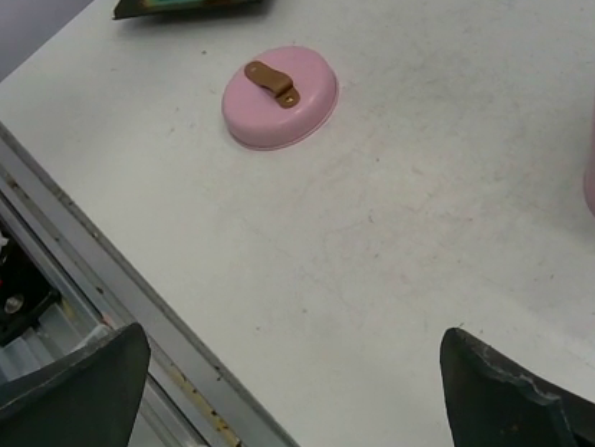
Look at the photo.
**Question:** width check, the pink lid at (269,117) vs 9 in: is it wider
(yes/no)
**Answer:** No.

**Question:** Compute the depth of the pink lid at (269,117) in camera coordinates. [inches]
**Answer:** 19.3

